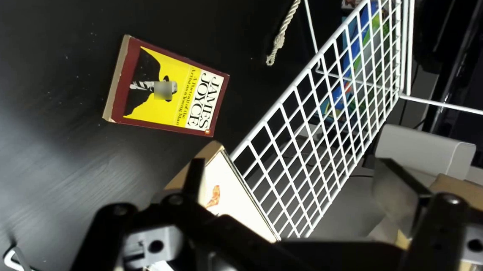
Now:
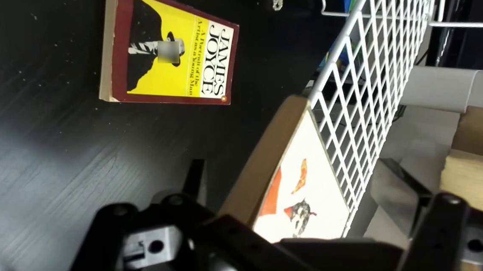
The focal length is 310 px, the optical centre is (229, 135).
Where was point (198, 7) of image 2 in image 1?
[195, 58]
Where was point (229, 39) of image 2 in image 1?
[218, 85]
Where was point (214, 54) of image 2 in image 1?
[203, 95]
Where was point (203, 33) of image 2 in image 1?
[195, 78]
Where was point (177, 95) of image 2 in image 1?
[165, 123]
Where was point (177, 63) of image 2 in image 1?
[169, 99]
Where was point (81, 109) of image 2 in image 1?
[87, 124]
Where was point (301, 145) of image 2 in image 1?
[213, 174]
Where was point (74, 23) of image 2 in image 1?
[93, 63]
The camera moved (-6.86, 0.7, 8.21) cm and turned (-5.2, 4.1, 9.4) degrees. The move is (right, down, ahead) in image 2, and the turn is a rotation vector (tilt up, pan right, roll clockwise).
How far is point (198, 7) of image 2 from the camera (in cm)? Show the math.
In image 1: (195, 58)
Lens distortion: small
Corrected for the turn = (195, 58) rotated by (5.2, -4.1, -9.4) degrees = (156, 35)
Shift in x = 156 - 198 = -42 px
Pixels from centre = 156 - 229 = -73 px
Depth = (focal length * move right - pixels from centre * move ahead) / shift = (310 * (-6.86) - (-73) * 8.21) / (-42) = (-2126.6 - (-599.33)) / (-42) = -1527.27 / (-42) = 36.4 cm
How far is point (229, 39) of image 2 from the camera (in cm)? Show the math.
In image 1: (218, 85)
Lens distortion: small
Corrected for the turn = (218, 85) rotated by (5.2, -4.1, -9.4) degrees = (185, 60)
Shift in x = 185 - 229 = -44 px
Pixels from centre = 185 - 229 = -44 px
Depth = (focal length * move right - pixels from centre * move ahead) / shift = (310 * (-6.86) - (-44) * 8.21) / (-44) = (-2126.6 - (-361.24)) / (-44) = -1765.36 / (-44) = 40.1 cm
